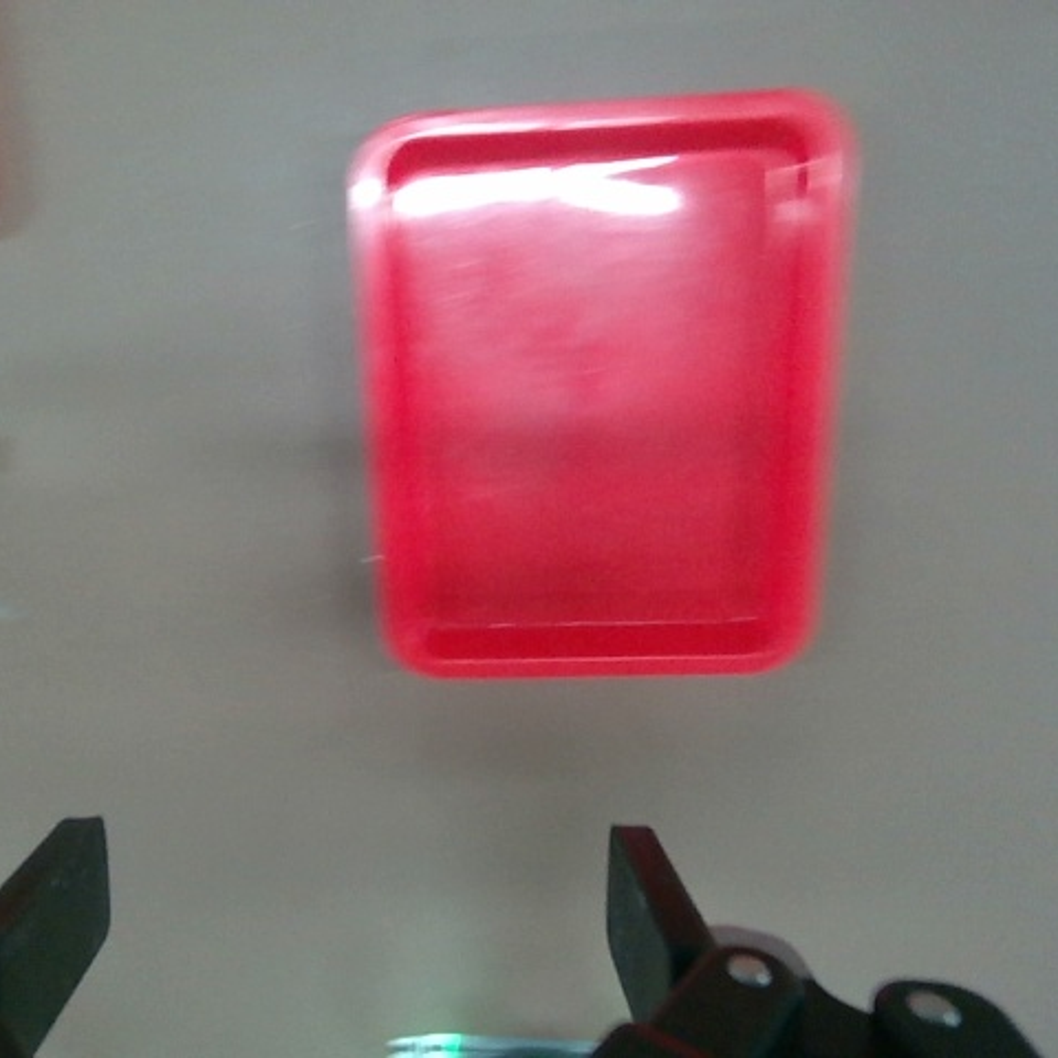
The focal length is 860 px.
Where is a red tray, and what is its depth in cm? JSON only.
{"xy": [600, 285], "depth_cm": 50.1}
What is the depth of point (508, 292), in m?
0.506
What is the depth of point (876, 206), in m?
0.480
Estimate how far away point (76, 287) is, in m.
0.525
